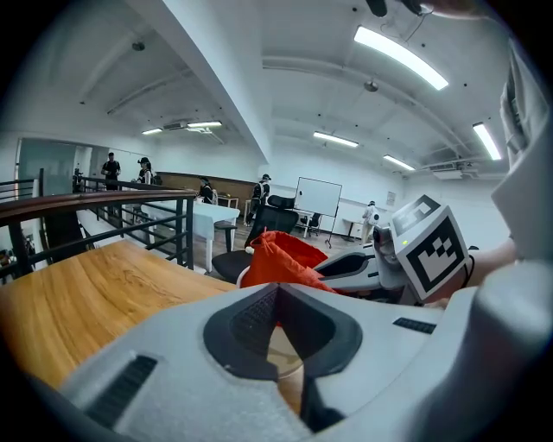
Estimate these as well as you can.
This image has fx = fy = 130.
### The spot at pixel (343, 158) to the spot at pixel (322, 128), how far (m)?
1.70m.

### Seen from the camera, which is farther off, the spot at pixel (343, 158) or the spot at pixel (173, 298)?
The spot at pixel (343, 158).

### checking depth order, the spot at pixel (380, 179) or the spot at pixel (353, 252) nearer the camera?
The spot at pixel (353, 252).

